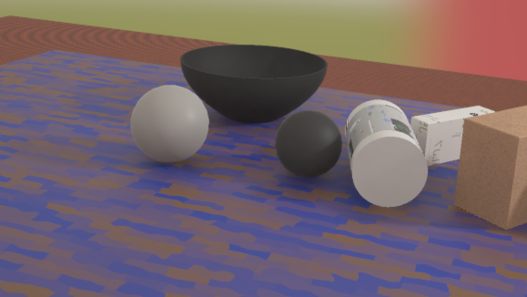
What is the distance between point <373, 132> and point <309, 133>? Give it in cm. 5 centimetres.
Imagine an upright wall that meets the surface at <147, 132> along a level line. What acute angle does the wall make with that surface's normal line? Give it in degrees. 88 deg.
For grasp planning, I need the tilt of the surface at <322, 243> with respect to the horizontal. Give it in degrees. 0 deg.
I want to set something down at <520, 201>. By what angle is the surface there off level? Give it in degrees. 90 deg.
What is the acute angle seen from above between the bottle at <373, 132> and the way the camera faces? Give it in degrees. 2 deg.
